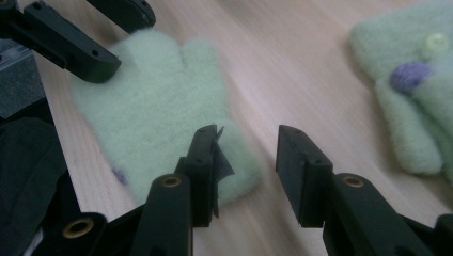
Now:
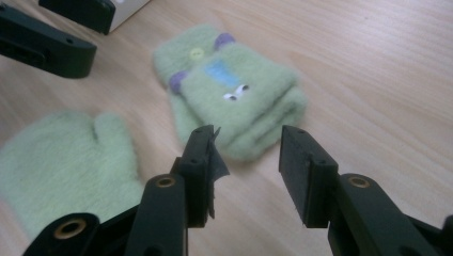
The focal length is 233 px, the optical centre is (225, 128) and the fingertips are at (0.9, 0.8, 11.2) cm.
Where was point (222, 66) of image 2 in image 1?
out of view
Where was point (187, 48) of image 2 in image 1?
[423, 30]
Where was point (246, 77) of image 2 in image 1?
out of view
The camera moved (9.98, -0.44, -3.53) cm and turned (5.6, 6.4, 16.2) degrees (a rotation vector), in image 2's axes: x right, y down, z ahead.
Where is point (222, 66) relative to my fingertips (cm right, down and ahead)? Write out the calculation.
Same point in image 1: out of view, so can't triangulate
Depth by eye ≈ 15.8 cm
Right of the camera = (x − centre x) × depth ÷ focal length = (222 − 225) × 15.8 ÷ 233 = -0.2 cm
Down from the camera = (y − centre y) × depth ÷ focal length = (66 − 128) × 15.8 ÷ 233 = -4.2 cm
Offset = (right, down, depth) − fingertips = (-0.2, -4.2, 15.8) − (0.9, 0.8, 11.2) = (-1.1, -5.0, 4.6) cm
Is that point where the fingertips would close? no
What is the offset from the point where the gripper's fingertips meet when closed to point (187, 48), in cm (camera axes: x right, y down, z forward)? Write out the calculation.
Same point in image 1: (423, 30)
Lens distortion: small
Corrected for the turn = (423, 30) rotated by (-5.6, -6.4, -16.2) degrees = (348, 20)
Shift in x = 348 − 187 = 161 px
Pixels from centre = 348 − 225 = 123 px
Depth = (focal length × move right − pixels from centre × move ahead) ÷ shift = (233 × 9.98 − 123 × (-3.53)) ÷ 161 = (2325.34 − (-434.19)) ÷ 161 = 2759.53 ÷ 161 = 17.1 cm
Right of the camera = (x − centre x) × depth ÷ focal length = (187 − 225) × 17.1 ÷ 233 = -2.8 cm
Down from the camera = (y − centre y) × depth ÷ focal length = (48 − 128) × 17.1 ÷ 233 = -5.9 cm
Offset = (right, down, depth) − fingertips = (-2.8, -5.9, 17.1) − (0.9, 0.8, 11.2) = (-3.7, -6.7, 5.9) cm
Is that point where the fingertips would close? no
